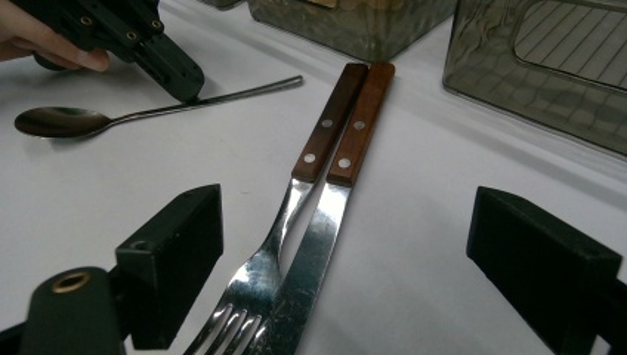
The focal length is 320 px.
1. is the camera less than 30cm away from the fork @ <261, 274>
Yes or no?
Yes.
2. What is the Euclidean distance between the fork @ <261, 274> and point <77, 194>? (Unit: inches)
4.9in.
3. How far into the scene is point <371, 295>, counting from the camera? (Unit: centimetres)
12.5cm.
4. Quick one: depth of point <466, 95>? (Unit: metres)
0.191m.
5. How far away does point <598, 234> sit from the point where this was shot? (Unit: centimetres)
13.0cm.
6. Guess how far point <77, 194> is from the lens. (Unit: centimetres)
18.0cm.
